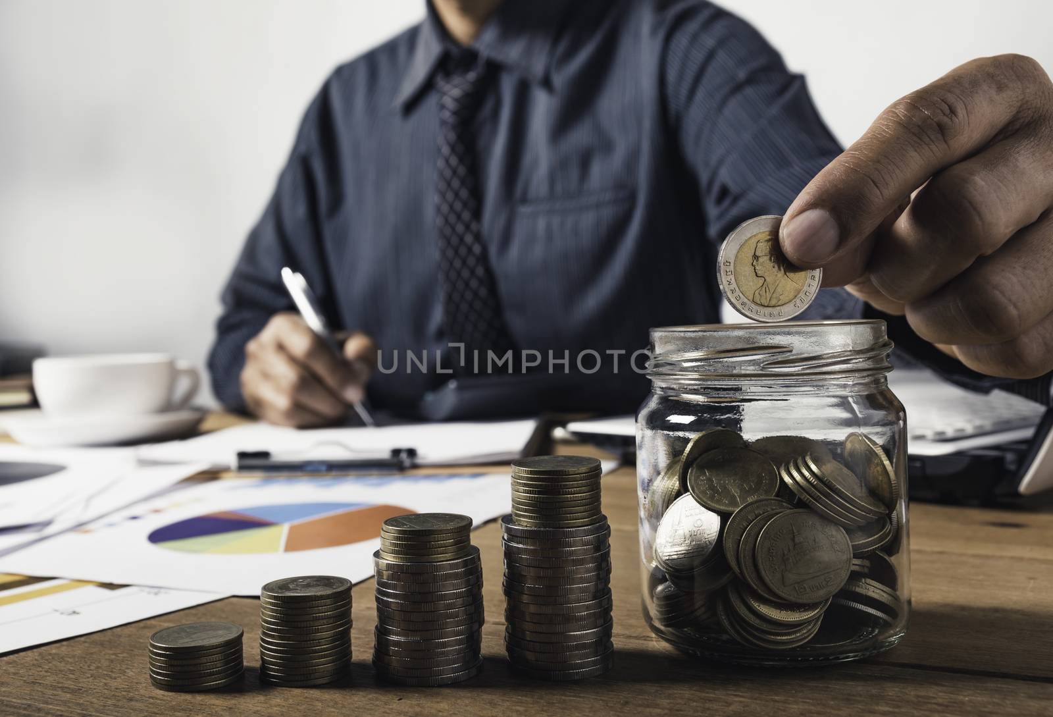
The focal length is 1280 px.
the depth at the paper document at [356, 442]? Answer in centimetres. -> I'd estimate 76.7 centimetres.
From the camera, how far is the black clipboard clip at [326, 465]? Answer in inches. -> Around 27.4 inches.
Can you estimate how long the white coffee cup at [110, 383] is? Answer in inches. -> Looks like 4.1 inches.
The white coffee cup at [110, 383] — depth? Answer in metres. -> Looks like 0.809 metres.
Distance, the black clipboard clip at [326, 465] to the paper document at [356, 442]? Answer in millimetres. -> That's roughly 72 millimetres.
